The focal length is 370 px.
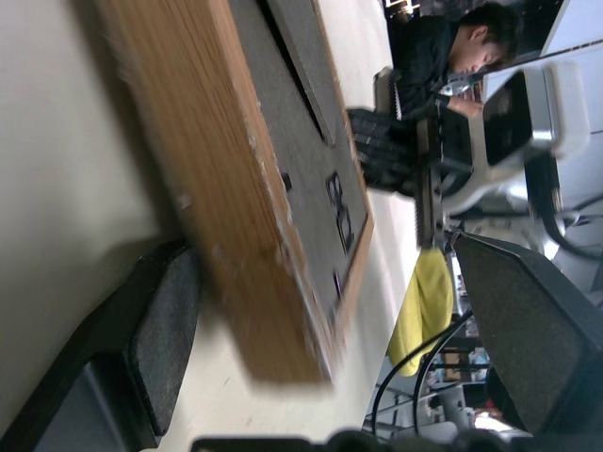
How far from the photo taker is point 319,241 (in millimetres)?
112

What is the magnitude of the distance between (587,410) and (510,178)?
18.2cm

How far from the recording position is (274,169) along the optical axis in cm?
8.4

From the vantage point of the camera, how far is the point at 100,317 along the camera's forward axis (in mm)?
66

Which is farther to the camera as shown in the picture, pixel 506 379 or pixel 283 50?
pixel 283 50

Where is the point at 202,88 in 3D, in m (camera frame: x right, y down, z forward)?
(-0.020, -0.028, 0.075)

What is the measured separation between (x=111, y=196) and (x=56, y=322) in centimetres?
2.8

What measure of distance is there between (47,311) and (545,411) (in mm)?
94

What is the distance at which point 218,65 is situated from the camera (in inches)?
2.90

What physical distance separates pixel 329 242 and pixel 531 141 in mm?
118

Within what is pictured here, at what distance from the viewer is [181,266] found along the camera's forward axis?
7.9 centimetres

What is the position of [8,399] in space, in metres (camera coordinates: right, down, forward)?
(-0.050, 0.029, 0.062)

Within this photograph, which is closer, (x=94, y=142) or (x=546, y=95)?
(x=94, y=142)

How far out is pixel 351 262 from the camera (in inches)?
5.84

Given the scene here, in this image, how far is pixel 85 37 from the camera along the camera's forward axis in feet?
0.255

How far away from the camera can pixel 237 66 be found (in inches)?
3.01

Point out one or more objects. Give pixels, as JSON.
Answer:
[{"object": "person", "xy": [452, 47]}]
